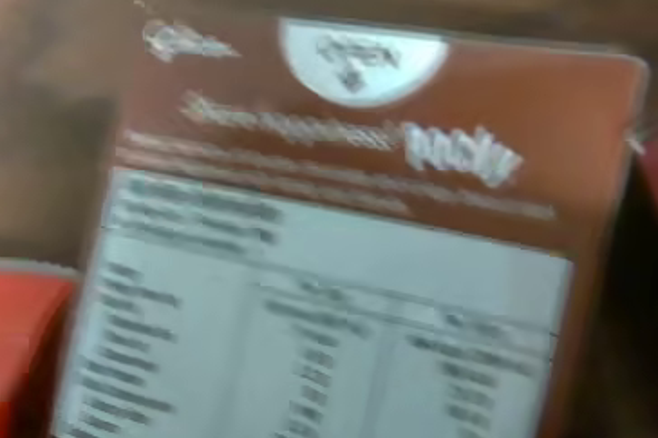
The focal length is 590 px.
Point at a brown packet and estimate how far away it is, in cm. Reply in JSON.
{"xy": [342, 301], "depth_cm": 8.4}
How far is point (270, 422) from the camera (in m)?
0.085
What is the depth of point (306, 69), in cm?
9.0
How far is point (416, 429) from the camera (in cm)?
8.0
